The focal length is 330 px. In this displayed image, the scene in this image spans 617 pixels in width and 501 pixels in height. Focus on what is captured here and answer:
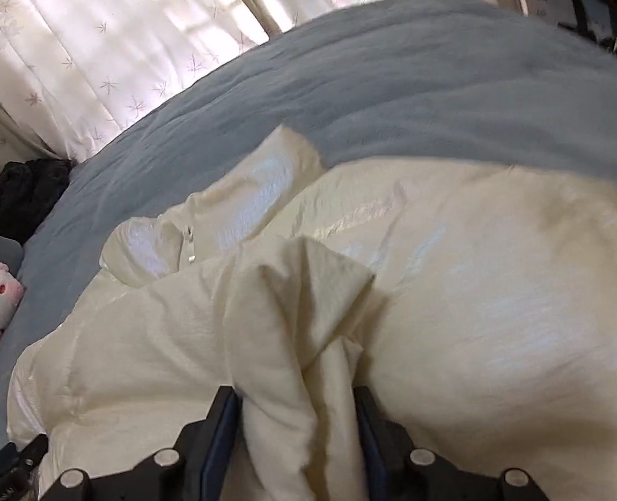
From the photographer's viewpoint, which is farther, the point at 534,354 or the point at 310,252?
the point at 310,252

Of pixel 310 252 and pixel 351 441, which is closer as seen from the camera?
pixel 351 441

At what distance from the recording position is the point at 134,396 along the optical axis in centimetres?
14.4

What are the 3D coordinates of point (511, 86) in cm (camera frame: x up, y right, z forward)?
(19.9, 22.9, 29.2)

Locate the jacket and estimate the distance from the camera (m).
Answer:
[479,326], 0.106 m

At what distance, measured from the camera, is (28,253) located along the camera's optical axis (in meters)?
0.76

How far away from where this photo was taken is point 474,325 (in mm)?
107

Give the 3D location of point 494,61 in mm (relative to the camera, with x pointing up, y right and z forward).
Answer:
(266, 246, 336)

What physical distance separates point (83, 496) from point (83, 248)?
0.59 m

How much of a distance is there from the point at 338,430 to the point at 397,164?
19.0 centimetres

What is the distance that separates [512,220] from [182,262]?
23.7 centimetres

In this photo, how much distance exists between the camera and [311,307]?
0.12 meters

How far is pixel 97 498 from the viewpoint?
0.05m

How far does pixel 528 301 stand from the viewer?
10.1 cm

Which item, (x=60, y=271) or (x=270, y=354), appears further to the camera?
(x=60, y=271)

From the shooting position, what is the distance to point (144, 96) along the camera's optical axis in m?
1.03

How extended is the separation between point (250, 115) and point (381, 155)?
27.2 cm

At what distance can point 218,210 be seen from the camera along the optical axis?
10.56 inches
